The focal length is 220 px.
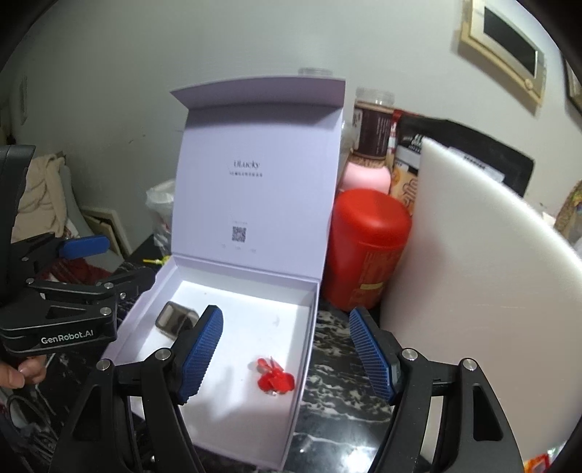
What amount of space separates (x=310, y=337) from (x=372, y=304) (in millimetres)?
125

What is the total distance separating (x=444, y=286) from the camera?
148mm

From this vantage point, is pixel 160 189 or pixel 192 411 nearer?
pixel 192 411

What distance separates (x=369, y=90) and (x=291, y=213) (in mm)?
207

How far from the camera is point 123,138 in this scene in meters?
0.492

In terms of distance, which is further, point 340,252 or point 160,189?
point 160,189

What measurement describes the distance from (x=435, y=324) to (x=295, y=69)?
0.436 m

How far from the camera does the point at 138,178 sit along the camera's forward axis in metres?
0.571

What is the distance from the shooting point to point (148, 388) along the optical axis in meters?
0.053

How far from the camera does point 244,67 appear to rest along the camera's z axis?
0.328m

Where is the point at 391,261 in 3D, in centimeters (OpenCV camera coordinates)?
(12.3, 1.5, 24.3)

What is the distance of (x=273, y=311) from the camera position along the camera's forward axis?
30.7 centimetres

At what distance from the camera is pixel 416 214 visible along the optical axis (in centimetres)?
21.6

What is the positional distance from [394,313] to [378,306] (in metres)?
0.075

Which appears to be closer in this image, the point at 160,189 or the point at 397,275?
the point at 397,275

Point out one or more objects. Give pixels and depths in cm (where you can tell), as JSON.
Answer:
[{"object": "white foam board", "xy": [480, 298]}, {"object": "red canister", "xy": [367, 247], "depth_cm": 23.1}, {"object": "smoky translucent square case", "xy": [175, 318], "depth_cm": 24.9}, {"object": "pale lilac gift box", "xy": [155, 290]}, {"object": "pink bottle", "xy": [366, 177], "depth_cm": 29.6}]

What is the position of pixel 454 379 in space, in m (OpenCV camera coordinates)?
(0.066, 0.052, 0.058)

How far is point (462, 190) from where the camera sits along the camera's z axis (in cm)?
12.5
